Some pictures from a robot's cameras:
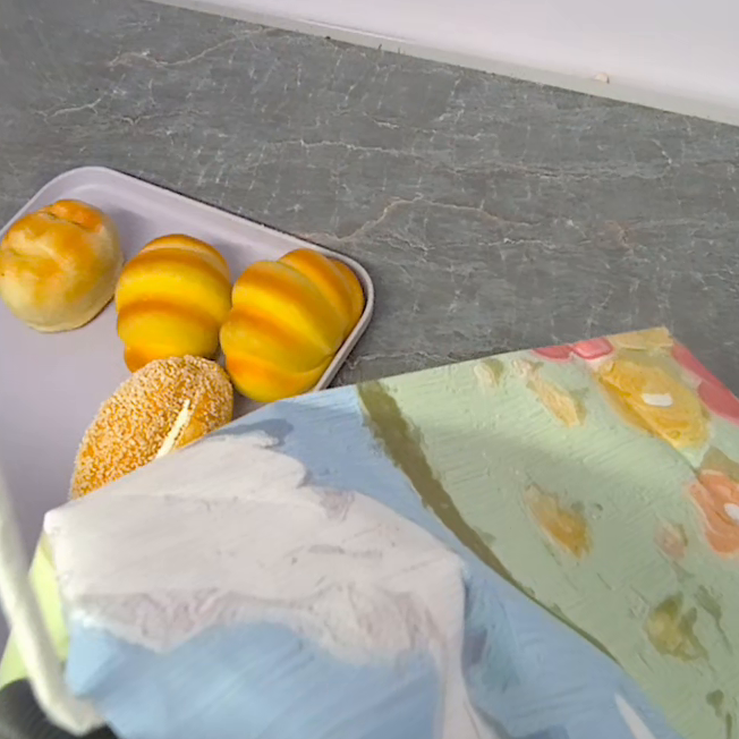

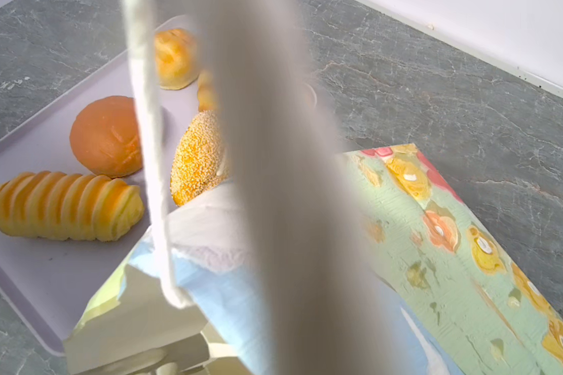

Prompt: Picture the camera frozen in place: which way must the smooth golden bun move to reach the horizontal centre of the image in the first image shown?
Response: right

